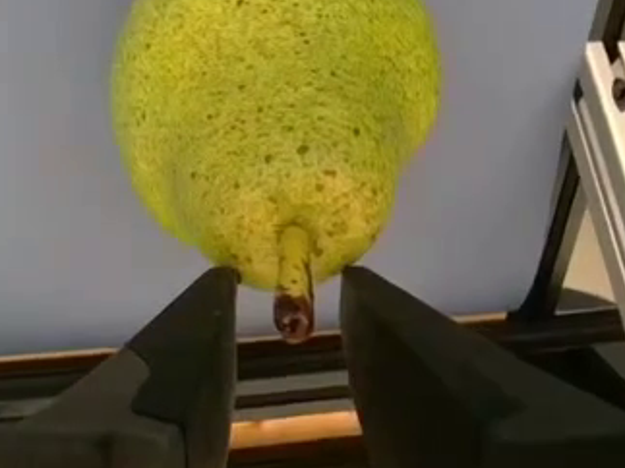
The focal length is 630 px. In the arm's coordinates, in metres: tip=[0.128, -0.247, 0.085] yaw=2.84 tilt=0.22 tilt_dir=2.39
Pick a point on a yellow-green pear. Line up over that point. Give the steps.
Yellow-green pear: at (277, 101)
Where the gripper would land: (287, 298)
Gap right in the image: about 0.004 m
Gap up in the image: about 0.028 m
Image right, in the arm's axes = (cos(yaw), sin(yaw)) = (cos(2.84), sin(2.84)) = (-0.955, 0.297)
Image up, in the arm's axes = (-sin(yaw), cos(yaw)) = (-0.297, -0.955)
Move = gap right * image right + gap up * image up = 0.004 * (-0.955, 0.297) + 0.028 * (-0.297, -0.955) = (-0.012, -0.026) m
Goal = tip + move = (0.128, -0.247) + (-0.012, -0.026) = (0.116, -0.273) m
Distance to move = sqrt((-0.012)^2 + (-0.026)^2) = 0.029 m
Lined up before moving (within 0.02 m)? 0.029 >= 0.02, so no
